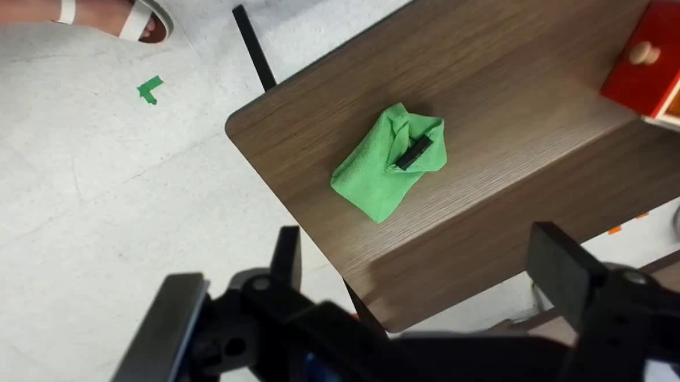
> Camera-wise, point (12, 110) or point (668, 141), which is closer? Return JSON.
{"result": "point (668, 141)"}
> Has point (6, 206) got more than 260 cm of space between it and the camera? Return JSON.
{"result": false}
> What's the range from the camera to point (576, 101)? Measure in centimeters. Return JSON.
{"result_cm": 53.6}
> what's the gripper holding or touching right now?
nothing, it's open and empty
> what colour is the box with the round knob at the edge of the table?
it's red.
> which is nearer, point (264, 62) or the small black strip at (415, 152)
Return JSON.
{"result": "small black strip at (415, 152)"}
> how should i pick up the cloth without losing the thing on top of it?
lift the small dark piece off first
